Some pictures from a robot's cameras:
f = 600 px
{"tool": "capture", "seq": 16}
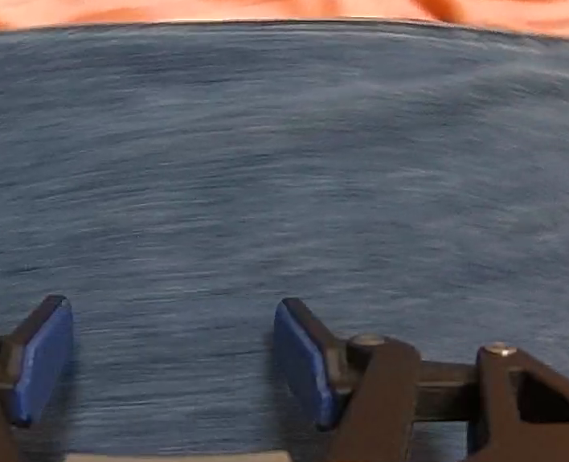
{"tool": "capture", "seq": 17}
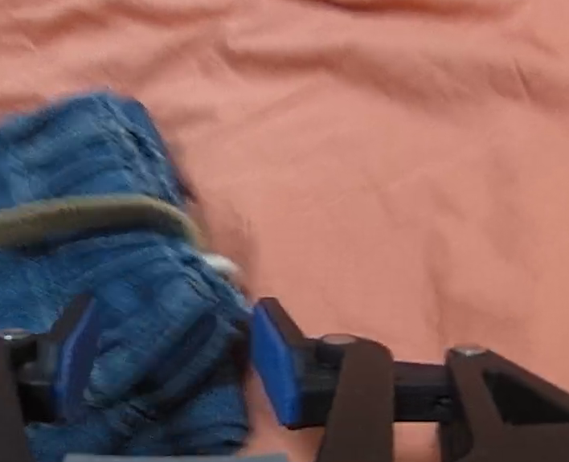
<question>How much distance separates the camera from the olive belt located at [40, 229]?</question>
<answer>The olive belt located at [40, 229] is at a depth of 20.7 cm.</answer>
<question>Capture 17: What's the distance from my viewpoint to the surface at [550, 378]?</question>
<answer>The camera is separated from the surface at [550, 378] by 14.8 cm.</answer>
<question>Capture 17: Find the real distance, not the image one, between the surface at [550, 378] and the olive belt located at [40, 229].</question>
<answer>As the crow flies, the surface at [550, 378] to the olive belt located at [40, 229] is 17.7 cm.</answer>
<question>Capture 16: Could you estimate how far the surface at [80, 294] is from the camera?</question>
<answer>Looking through the camera, the surface at [80, 294] is about 17.9 cm away.</answer>
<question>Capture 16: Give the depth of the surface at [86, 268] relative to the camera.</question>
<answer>The surface at [86, 268] sits 18.5 cm from the camera.</answer>
